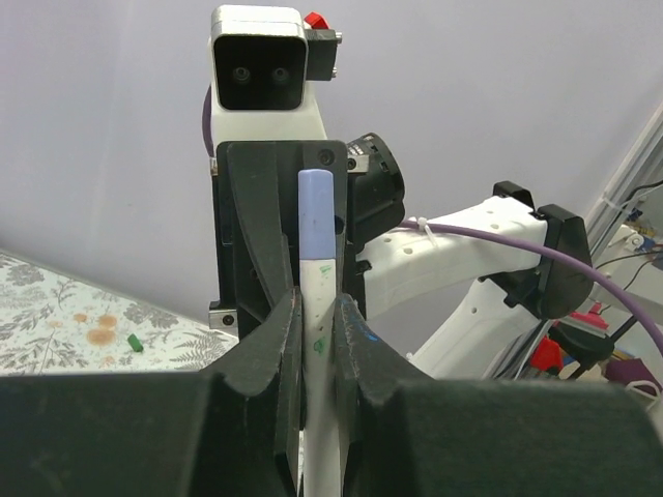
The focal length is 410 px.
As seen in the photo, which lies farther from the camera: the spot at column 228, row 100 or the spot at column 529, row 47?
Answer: spot at column 529, row 47
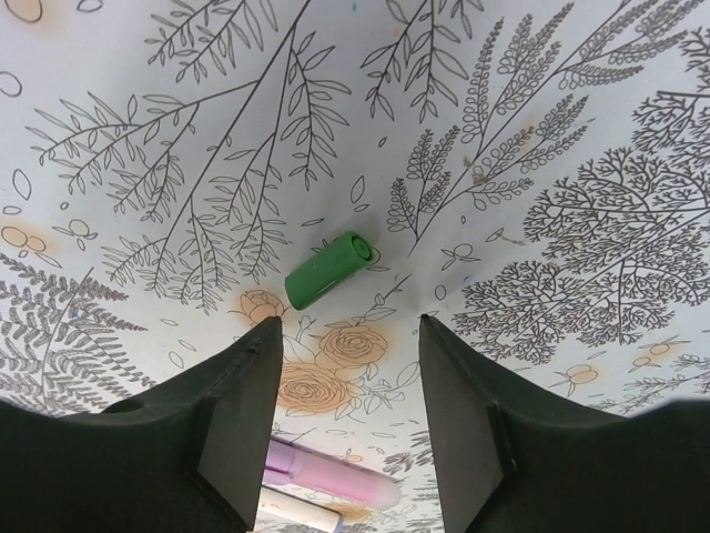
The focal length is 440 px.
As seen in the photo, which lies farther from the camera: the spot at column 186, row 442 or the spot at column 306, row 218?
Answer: spot at column 306, row 218
